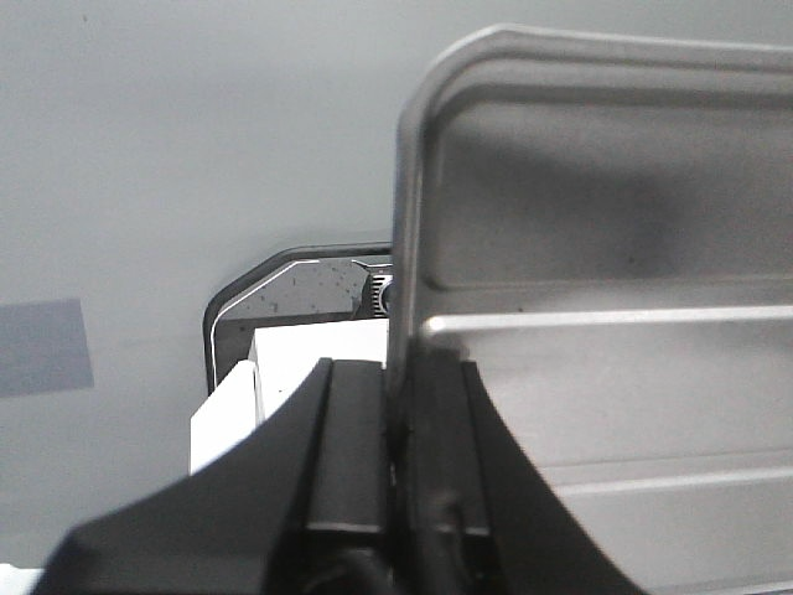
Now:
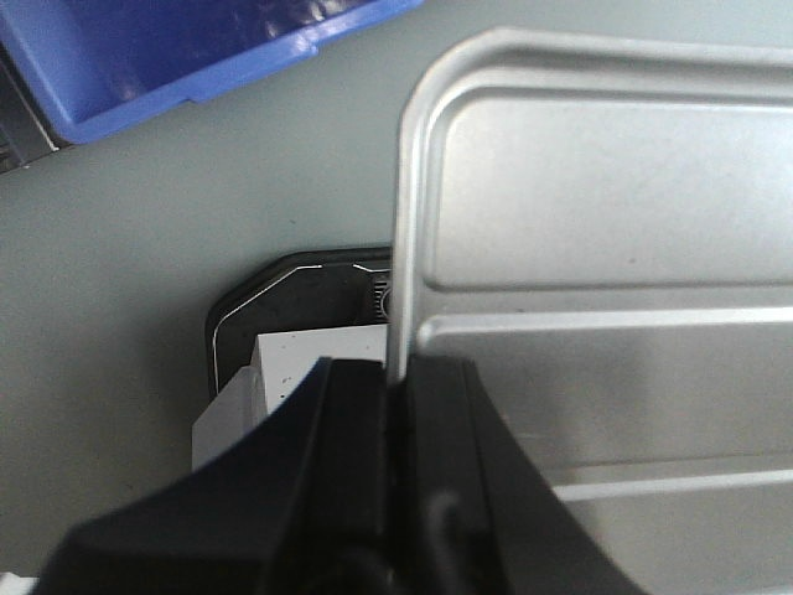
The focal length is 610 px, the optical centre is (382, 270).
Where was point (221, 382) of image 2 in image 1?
[219, 376]
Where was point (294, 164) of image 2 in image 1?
[290, 160]
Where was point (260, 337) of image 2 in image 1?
[258, 332]
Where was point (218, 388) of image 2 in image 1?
[216, 382]
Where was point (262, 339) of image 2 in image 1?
[259, 333]
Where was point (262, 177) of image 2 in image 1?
[258, 173]
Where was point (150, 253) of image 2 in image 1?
[149, 248]
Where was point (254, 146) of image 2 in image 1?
[251, 143]
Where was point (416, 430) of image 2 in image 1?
on the gripper
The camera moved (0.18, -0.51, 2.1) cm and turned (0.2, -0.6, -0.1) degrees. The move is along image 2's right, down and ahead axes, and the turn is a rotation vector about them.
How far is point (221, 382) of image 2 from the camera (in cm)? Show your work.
Same point in image 1: (219, 376)
Lens distortion: small
Without the rotation = (219, 376) rotated by (-0.2, 0.6, 0.1) degrees = (226, 378)
Shift in x = 226 - 221 = 5 px, too small to triangulate
Depth ≈ 96.5 cm
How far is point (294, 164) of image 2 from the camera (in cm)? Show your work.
Same point in image 1: (290, 160)
Lens distortion: small
Without the rotation = (290, 160) rotated by (-0.2, 0.6, 0.1) degrees = (297, 162)
Shift in x = 297 - 294 = 3 px, too small to triangulate
Depth ≈ 89.3 cm
